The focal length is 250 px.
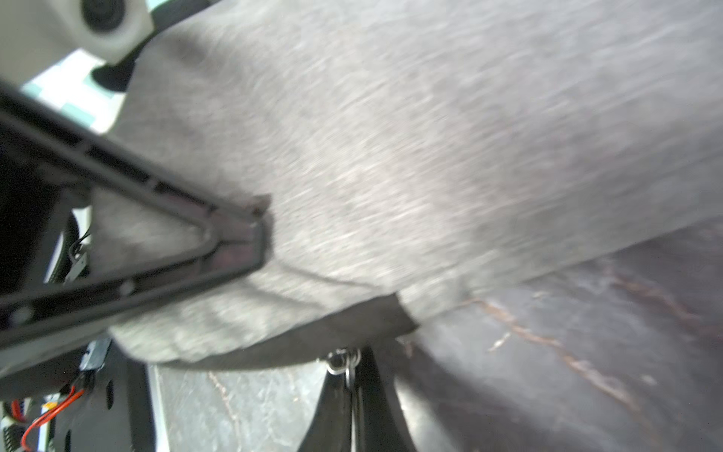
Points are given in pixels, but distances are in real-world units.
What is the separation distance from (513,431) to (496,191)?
6.6cm

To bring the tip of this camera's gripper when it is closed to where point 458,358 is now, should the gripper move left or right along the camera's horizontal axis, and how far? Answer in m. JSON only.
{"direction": "right", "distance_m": 0.034}

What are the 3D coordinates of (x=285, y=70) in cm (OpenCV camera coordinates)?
(-2.8, -5.6, 10.1)

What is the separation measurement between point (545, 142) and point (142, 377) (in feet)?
0.75

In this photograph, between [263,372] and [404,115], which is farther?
[263,372]

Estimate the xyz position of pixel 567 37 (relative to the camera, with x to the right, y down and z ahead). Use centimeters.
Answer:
(6.5, -5.3, 7.7)

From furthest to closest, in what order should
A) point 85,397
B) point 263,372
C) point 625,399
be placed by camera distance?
point 85,397, point 263,372, point 625,399

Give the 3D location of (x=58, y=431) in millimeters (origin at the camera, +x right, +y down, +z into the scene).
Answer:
(-183, 120, 156)

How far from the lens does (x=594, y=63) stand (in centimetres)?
7.4

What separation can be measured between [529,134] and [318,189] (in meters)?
0.07

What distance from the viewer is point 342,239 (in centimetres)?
8.6

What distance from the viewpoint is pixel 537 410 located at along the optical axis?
73 mm

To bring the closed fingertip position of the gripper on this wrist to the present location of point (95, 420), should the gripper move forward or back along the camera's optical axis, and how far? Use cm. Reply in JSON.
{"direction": "forward", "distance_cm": 5.2}

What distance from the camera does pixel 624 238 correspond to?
0.248ft

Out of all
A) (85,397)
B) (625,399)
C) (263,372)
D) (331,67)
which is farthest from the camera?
(85,397)

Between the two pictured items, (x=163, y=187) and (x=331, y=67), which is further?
(x=331, y=67)

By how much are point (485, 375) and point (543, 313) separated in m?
0.03

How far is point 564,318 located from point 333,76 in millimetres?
108

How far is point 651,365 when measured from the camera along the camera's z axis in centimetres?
6.7

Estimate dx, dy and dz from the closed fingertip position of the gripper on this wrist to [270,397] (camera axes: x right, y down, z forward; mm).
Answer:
(-39, 21, 17)

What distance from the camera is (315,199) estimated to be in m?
0.09

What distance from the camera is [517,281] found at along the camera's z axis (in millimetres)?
83

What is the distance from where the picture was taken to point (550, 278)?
8.1 cm

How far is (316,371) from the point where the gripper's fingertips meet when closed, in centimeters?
2.2

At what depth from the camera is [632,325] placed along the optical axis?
7.0 cm

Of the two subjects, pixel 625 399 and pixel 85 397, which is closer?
pixel 625 399
